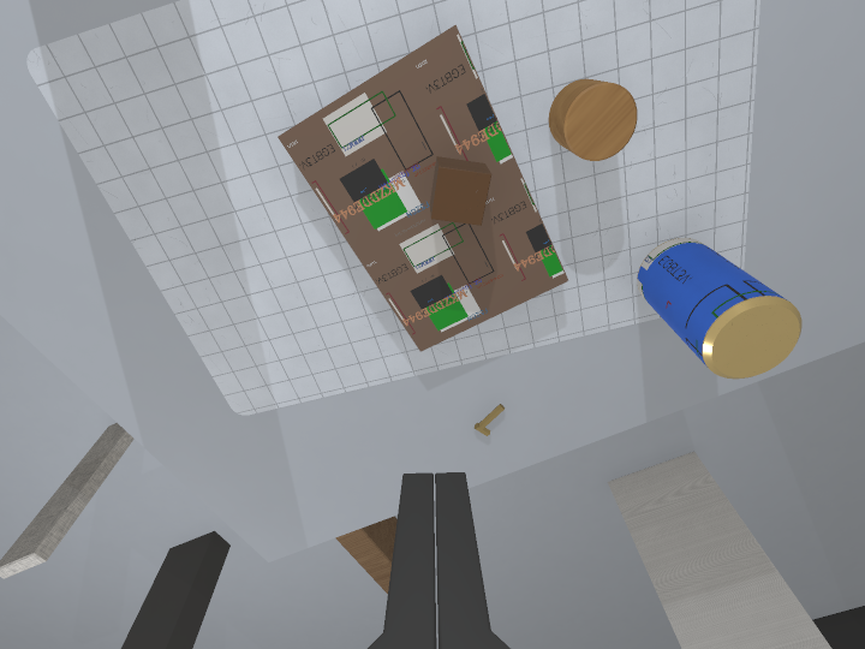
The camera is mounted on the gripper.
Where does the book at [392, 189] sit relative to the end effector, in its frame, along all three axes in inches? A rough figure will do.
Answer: left: 1 in / up: 1 in / forward: 11 in
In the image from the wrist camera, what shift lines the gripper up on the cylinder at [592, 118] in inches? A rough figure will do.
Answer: right: 4 in / up: 3 in
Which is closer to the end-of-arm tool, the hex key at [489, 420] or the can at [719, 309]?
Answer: the can
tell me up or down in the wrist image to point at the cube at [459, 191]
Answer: up
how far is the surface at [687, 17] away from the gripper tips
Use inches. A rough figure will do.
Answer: about 15 in
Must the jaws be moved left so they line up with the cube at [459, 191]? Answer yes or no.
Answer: no
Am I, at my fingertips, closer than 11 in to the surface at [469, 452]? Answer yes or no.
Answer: no
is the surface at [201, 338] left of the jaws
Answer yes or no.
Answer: yes
